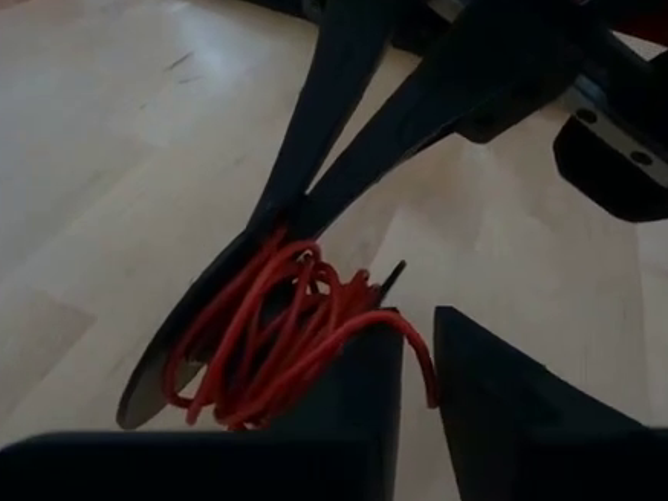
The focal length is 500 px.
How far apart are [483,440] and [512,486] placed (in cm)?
1.0

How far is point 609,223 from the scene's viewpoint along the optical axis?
0.915 feet

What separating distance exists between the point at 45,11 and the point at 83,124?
0.506 ft

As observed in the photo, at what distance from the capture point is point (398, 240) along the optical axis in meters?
0.251

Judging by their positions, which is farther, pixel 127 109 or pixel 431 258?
pixel 127 109

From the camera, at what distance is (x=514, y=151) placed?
0.319 metres

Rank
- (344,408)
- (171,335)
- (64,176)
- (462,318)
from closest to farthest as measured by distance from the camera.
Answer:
1. (344,408)
2. (462,318)
3. (171,335)
4. (64,176)

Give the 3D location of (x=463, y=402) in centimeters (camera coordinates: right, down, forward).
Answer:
(2.2, 2.5, 8.1)

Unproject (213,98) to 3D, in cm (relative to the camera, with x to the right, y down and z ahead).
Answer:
(-7.7, -9.8, 32.2)

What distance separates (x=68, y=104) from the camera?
0.987ft

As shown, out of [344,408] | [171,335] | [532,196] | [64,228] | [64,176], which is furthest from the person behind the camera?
[532,196]

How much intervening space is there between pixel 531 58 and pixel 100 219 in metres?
0.204

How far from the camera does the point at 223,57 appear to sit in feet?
1.179

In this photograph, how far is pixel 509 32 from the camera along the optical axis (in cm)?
11.4

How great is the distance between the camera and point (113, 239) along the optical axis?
23.4cm

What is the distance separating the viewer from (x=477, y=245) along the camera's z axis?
0.837ft

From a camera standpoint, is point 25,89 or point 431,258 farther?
point 25,89

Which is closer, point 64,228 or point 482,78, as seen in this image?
point 482,78

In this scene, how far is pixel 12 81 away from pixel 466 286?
29.4 cm

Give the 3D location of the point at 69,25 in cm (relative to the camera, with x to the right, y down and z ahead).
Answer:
(-18.9, -16.2, 36.6)

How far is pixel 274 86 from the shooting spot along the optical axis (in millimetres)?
340

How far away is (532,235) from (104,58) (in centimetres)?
29.9

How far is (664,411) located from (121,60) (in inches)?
14.68
